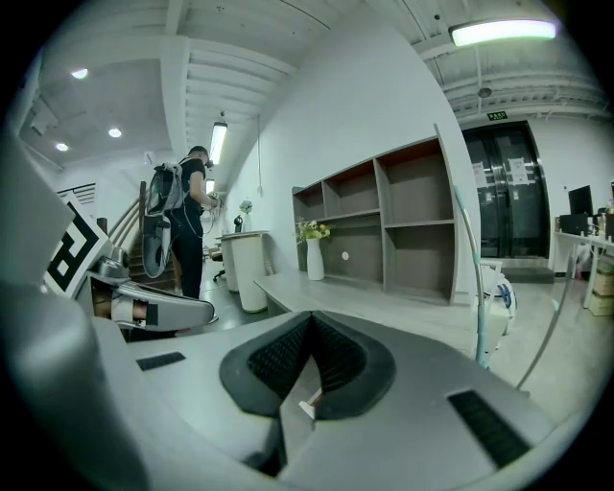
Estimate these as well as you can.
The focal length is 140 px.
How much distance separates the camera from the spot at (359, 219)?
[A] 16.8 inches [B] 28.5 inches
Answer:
B
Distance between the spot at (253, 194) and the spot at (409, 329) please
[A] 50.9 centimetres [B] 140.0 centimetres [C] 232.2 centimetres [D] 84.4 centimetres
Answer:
C
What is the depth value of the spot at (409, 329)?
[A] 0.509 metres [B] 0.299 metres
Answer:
B
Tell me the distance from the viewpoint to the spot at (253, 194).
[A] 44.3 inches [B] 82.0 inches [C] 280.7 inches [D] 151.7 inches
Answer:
B
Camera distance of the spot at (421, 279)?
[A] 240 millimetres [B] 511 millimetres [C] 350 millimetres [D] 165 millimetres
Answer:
B
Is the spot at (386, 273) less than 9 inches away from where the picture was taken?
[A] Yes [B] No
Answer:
B
